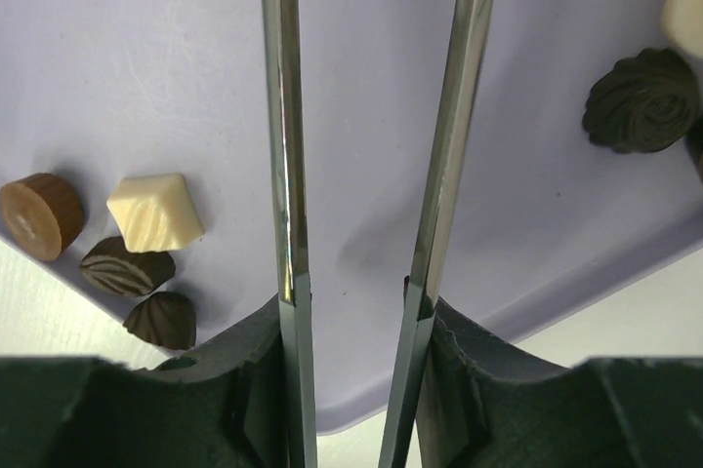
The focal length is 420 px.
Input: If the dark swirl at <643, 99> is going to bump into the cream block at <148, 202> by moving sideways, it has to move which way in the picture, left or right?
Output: left
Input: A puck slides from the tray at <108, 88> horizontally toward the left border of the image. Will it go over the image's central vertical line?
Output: no
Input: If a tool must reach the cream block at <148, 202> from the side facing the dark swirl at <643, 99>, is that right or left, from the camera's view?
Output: right
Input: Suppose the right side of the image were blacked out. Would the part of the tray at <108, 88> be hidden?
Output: no
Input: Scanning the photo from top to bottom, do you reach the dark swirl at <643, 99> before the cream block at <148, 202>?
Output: yes
